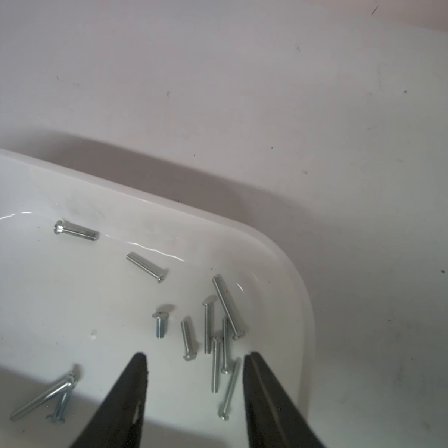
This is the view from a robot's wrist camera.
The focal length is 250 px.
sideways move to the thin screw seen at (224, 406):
Right 0.020 m.
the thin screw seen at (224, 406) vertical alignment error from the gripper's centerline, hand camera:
Down 0.090 m.
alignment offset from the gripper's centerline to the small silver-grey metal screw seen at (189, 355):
Left 0.003 m, down 0.069 m.
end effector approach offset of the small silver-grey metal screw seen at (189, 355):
0.056 m.
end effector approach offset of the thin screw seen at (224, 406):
0.036 m.
